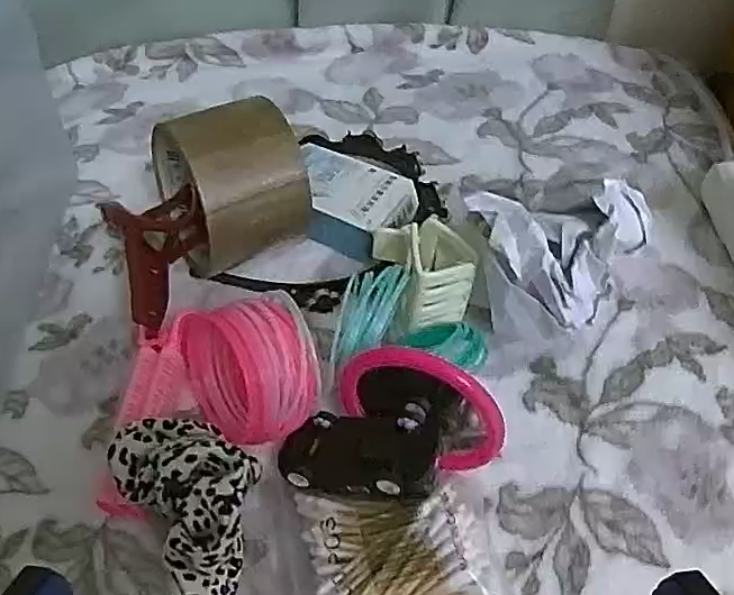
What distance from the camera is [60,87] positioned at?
495 mm

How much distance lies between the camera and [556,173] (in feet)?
1.330

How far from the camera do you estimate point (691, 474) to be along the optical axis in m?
0.285

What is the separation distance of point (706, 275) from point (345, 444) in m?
0.225

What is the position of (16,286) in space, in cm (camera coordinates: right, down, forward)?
(-18.9, -0.9, 34.0)

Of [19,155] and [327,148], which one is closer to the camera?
[19,155]

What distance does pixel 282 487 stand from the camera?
0.292 m

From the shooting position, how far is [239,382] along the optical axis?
0.275 m

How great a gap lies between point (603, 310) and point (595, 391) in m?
0.049

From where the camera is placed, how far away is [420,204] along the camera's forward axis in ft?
1.237

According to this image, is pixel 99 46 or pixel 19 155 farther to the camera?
pixel 99 46

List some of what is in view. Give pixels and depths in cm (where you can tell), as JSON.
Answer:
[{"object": "black toy car", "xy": [361, 461], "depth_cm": 27.1}, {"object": "pink ring", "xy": [473, 392]}]

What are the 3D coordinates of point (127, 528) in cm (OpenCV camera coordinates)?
(-10.7, 10.1, 28.2)

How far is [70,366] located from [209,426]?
0.100m

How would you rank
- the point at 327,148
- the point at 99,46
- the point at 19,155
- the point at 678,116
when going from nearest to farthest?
the point at 19,155 < the point at 327,148 < the point at 678,116 < the point at 99,46

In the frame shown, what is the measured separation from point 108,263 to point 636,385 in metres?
0.292

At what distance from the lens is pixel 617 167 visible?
40.9 cm

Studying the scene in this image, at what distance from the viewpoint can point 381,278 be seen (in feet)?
0.952
